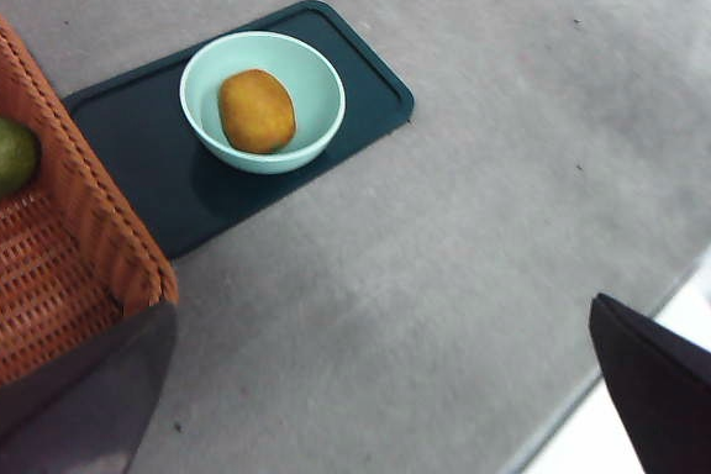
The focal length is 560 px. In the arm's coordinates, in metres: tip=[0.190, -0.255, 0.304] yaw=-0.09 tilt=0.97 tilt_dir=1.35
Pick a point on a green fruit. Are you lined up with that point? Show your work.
Green fruit: pixel (10, 146)
Spot straight below the gripper: below the image
Gap right in the image ≈ -0.206 m
Gap up in the image ≈ 0.178 m
Image right, in the arm's axes = (cos(yaw), sin(yaw)) = (cos(-0.09), sin(-0.09)) = (0.996, -0.090)
Image up, in the arm's axes = (-sin(yaw), cos(yaw)) = (0.090, 0.996)
Move = gap right × image right + gap up × image up = -0.206 × (0.996, -0.090) + 0.178 × (0.090, 0.996) = (-0.189, 0.196) m
Goal = tip + move = (0.190, -0.255) + (-0.189, 0.196) = (0.001, -0.059) m
Distance to move = √((-0.189)² + 0.196²) = 0.272 m
Lined up (within 0.02 m)? 0.272 ≥ 0.02, so no
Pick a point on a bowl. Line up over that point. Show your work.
Bowl: pixel (306, 73)
Spot straight below the gripper: below the image
Gap right in the image ≈ -0.024 m
Gap up in the image ≈ 0.291 m
Image right, in the arm's axes = (cos(yaw), sin(yaw)) = (cos(-0.09), sin(-0.09)) = (0.996, -0.090)
Image up, in the arm's axes = (-sin(yaw), cos(yaw)) = (0.090, 0.996)
Move = gap right × image right + gap up × image up = -0.024 × (0.996, -0.090) + 0.291 × (0.090, 0.996) = (0.002, 0.292) m
Goal = tip + move = (0.190, -0.255) + (0.002, 0.292) = (0.192, 0.037) m
Distance to move = √(0.002² + 0.292²) = 0.292 m
Already lined up (within 0.02 m)? 0.292 ≥ 0.02, so no
